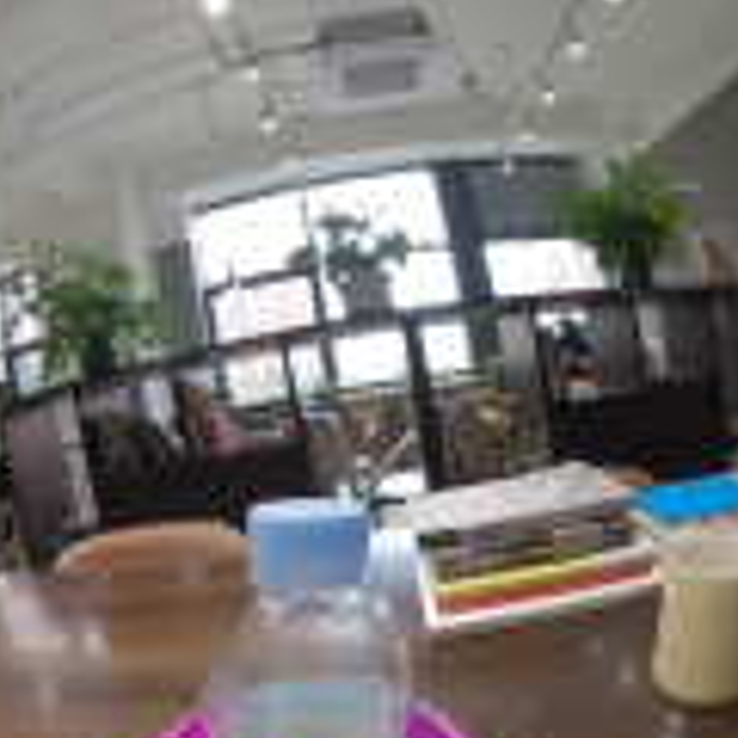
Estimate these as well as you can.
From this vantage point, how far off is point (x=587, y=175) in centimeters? 610 cm
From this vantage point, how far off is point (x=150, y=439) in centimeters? 170 cm
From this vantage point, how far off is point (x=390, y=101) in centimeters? 381 cm
